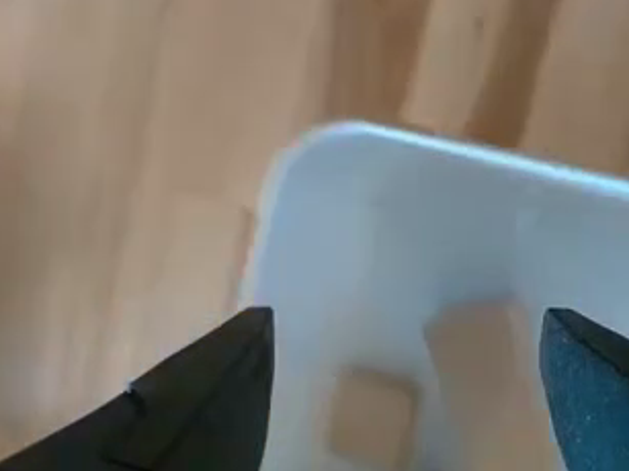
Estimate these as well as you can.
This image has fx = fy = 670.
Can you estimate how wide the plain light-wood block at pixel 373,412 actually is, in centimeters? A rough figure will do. Probably around 3 cm.
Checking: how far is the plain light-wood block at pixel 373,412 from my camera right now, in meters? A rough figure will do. 0.26 m or so.
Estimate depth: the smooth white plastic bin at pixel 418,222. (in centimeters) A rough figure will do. 25 cm from the camera.
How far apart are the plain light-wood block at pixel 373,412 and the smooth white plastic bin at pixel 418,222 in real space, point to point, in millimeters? About 77 mm.
